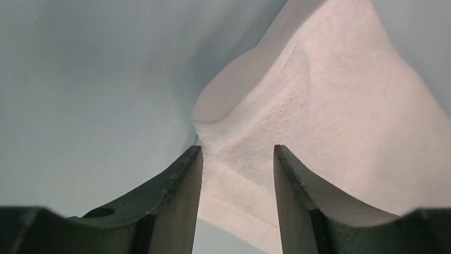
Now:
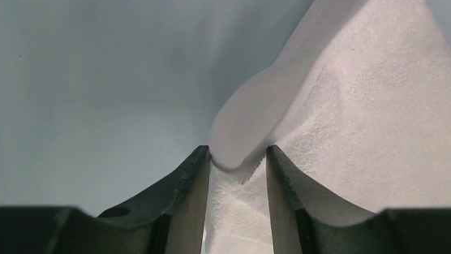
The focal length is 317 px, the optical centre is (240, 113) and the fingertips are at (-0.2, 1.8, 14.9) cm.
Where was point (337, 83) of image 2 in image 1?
[307, 61]
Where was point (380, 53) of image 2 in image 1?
[340, 42]
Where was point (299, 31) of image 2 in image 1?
[275, 23]
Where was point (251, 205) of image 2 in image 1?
[233, 168]
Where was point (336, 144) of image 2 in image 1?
[305, 115]
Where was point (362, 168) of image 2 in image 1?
[325, 142]
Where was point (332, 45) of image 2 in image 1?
[304, 27]
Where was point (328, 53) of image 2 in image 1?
[300, 32]
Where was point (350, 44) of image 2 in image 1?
[318, 29]
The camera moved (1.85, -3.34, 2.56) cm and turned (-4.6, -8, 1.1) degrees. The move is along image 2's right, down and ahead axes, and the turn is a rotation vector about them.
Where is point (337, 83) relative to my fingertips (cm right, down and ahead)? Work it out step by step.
Match in image 1: (307, 61)
Lens distortion: small
With the camera's turn undone = (307, 61) rotated by (4.6, 8, -1.1) degrees = (355, 30)
Shift in y = 30 - 83 = -53 px
Pixels from centre = 30 - 113 = -83 px
Depth = (focal length * move down - pixels from centre * move ahead) / shift = (317 * (-3.34) - (-83) * 2.56) / (-53) = (-1058.78 - (-212.48)) / (-53) = -846.3 / (-53) = 16.0 cm
Right of the camera = (x - centre x) * depth / focal length = (337 - 240) * 16.0 / 317 = 4.9 cm
Down from the camera = (y - centre y) * depth / focal length = (83 - 113) * 16.0 / 317 = -1.5 cm
From the fingertips = (right, down, depth) - fingertips = (4.9, -1.5, 16.0) - (-0.2, 1.8, 14.9) = (5.1, -3.3, 1.1) cm
Would closing now pinch that exact spot? no
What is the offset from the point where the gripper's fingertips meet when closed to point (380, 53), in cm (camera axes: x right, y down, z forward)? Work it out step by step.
Match in image 1: (340, 42)
Lens distortion: small
With the camera's turn undone = (340, 42) rotated by (4.6, 8, -1.1) degrees = (392, 7)
Shift in y = 7 - 53 = -46 px
Pixels from centre = 7 - 113 = -106 px
Depth = (focal length * move down - pixels from centre * move ahead) / shift = (317 * (-3.34) - (-106) * 2.56) / (-46) = (-1058.78 - (-271.36)) / (-46) = -787.42 / (-46) = 17.1 cm
Right of the camera = (x - centre x) * depth / focal length = (380 - 240) * 17.1 / 317 = 7.6 cm
Down from the camera = (y - centre y) * depth / focal length = (53 - 113) * 17.1 / 317 = -3.2 cm
From the fingertips = (right, down, depth) - fingertips = (7.6, -3.2, 17.1) - (-0.2, 1.8, 14.9) = (7.8, -5.0, 2.2) cm
Would closing now pinch that exact spot? no
